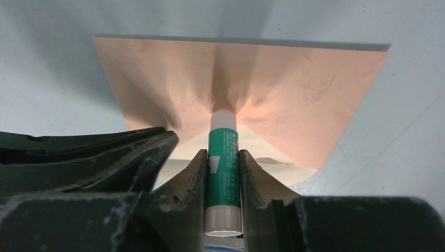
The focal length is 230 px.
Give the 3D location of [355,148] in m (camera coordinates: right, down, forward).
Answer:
(0.107, 0.018, 0.181)

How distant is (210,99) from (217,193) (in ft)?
0.200

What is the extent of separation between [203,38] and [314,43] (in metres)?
0.058

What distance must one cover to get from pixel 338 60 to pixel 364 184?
153 mm

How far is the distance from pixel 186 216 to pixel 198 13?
0.307 feet

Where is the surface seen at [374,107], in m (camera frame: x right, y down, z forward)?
(0.100, -0.013, 0.148)

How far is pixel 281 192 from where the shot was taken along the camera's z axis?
0.077 m

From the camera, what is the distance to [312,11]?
0.107 m

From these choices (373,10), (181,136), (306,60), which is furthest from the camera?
(181,136)

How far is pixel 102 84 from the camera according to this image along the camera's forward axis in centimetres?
14.5

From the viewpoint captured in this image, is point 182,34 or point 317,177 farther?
point 317,177

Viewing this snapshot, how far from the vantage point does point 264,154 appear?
0.191 meters

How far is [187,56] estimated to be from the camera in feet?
0.419

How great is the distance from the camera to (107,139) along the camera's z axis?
133 mm

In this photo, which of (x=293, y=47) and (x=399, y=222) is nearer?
(x=399, y=222)

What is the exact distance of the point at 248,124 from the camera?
166mm

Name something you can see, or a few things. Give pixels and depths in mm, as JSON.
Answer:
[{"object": "green glue stick", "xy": [223, 157], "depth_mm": 133}]

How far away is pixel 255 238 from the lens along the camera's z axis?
7.4cm
